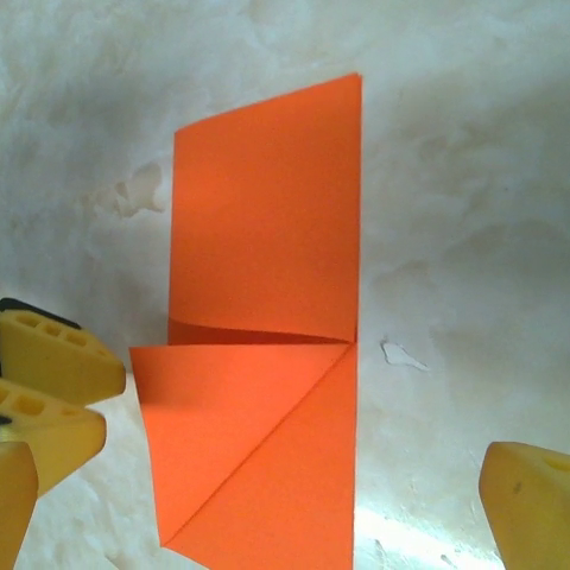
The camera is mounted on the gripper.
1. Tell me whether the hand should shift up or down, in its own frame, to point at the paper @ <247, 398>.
Down.
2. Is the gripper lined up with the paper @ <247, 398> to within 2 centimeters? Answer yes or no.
No.
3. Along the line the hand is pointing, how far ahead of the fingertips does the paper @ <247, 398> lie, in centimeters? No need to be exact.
8 centimeters.
